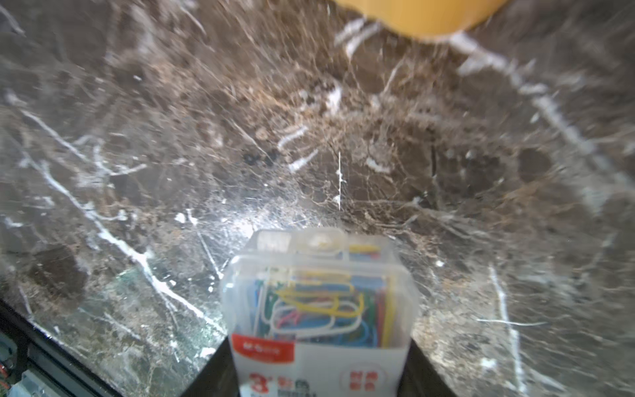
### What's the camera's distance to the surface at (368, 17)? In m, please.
~0.126m

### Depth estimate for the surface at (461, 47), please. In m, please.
~0.118m

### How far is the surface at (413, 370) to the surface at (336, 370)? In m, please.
~0.022m

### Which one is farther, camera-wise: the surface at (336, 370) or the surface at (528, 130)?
the surface at (528, 130)

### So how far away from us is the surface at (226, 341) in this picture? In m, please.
~0.075m

